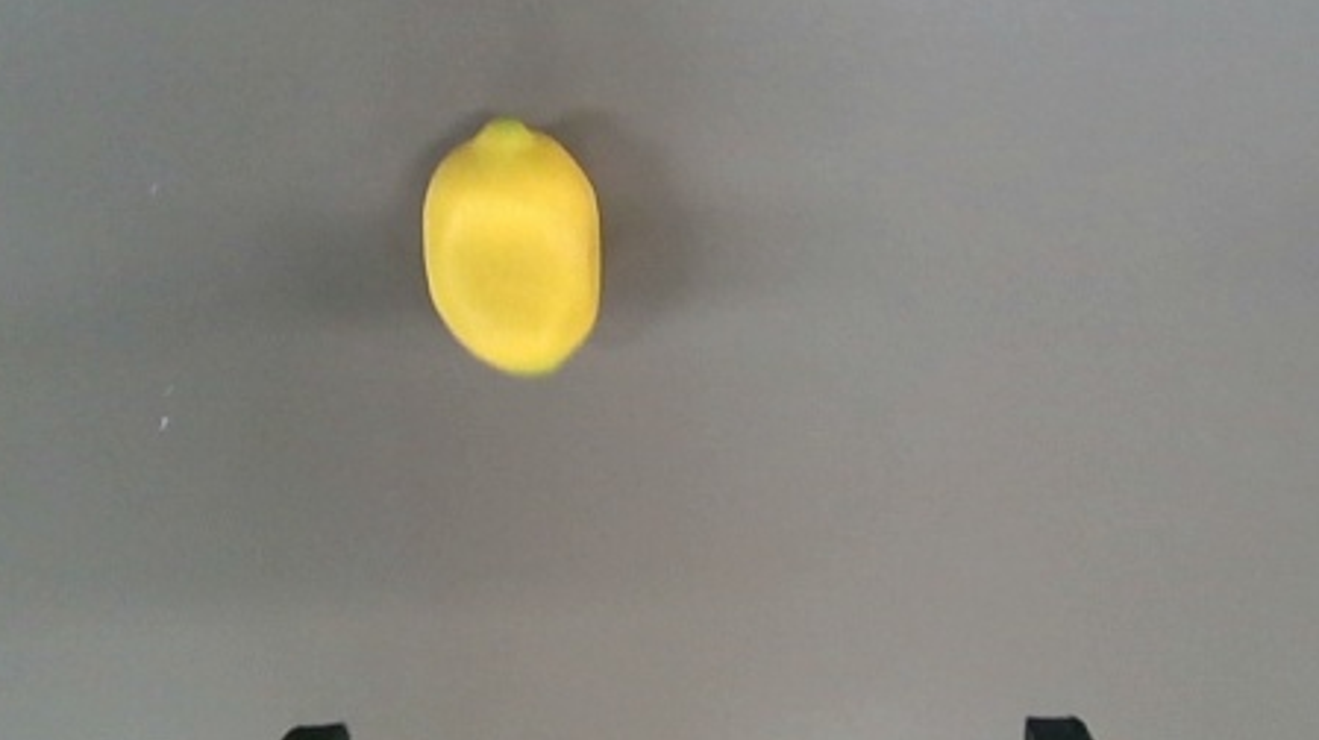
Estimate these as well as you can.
Measured across, the yellow lemon comes to 6cm.
At its longest, the yellow lemon measures roughly 9cm.
